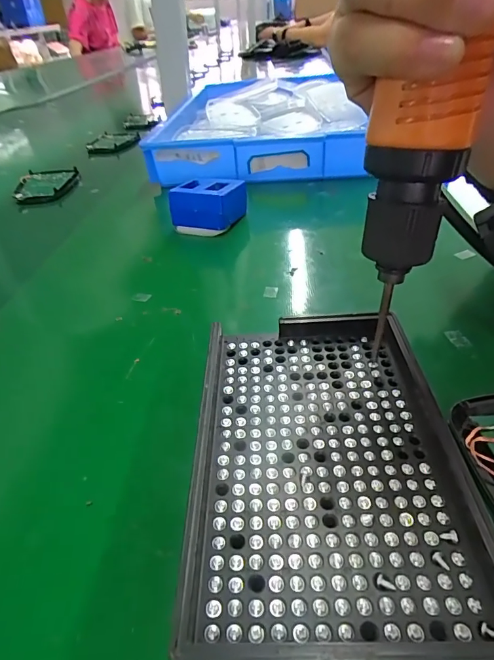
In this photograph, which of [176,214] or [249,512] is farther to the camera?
[176,214]

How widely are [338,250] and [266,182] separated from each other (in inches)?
6.69

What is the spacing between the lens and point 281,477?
145 millimetres

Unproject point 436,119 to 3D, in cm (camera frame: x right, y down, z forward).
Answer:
(5.7, -6.3, 12.2)

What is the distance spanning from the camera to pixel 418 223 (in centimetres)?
14.3

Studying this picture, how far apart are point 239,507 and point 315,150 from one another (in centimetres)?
36.1

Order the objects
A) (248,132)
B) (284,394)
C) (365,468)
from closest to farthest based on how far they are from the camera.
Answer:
(365,468), (284,394), (248,132)

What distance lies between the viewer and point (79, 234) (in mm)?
922

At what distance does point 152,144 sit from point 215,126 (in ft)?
0.454

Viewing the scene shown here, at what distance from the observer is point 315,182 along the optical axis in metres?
0.427

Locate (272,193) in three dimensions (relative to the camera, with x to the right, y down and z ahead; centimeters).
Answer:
(2.8, -14.8, 44.0)

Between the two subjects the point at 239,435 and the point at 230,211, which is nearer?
the point at 239,435

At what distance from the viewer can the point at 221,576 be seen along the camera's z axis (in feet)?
0.396

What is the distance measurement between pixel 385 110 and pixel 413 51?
1.8 cm

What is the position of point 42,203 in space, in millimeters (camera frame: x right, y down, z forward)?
(-228, -141, 452)

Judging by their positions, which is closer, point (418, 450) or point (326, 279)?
point (418, 450)

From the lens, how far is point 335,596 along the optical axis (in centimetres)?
11.4

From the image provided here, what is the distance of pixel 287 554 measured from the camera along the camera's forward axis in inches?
4.88

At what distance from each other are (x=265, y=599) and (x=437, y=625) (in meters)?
0.046

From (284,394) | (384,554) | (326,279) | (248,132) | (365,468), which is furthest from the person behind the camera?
(248,132)

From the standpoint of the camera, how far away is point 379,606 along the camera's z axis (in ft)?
0.365

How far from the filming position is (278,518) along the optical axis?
13.3 cm
